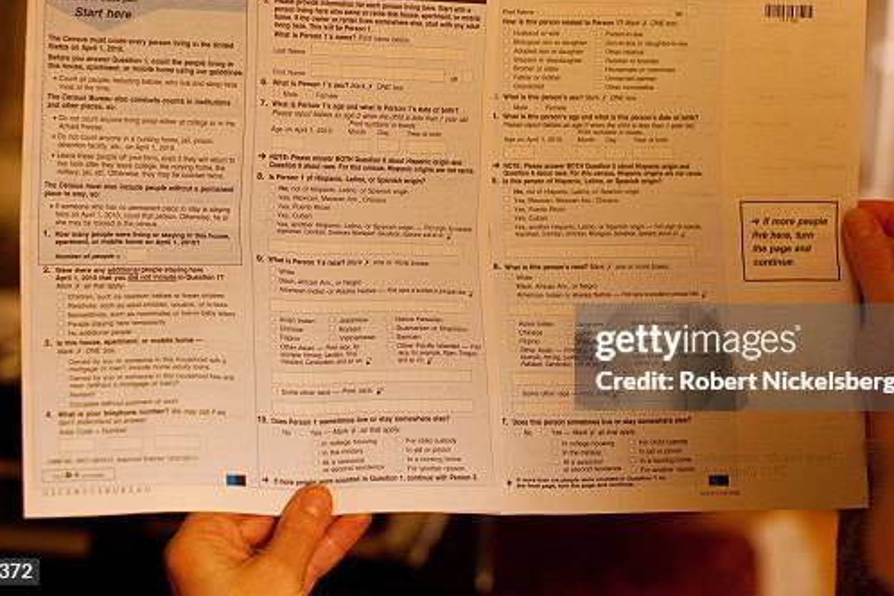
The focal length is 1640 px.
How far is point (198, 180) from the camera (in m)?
0.811
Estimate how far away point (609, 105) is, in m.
0.821
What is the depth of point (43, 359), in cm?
81.1
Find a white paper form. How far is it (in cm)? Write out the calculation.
Location: (417, 221)
Edges: (29, 243), (848, 200)
Size in pixels = sqrt((848 - 29)^2 + (243 - 200)^2) = 820 px
Actual size ≈ 41.0 cm
Distance from the camera = focal length * actual size / size in pixels = 1640 * 41.0 / 820 = 82.0 cm
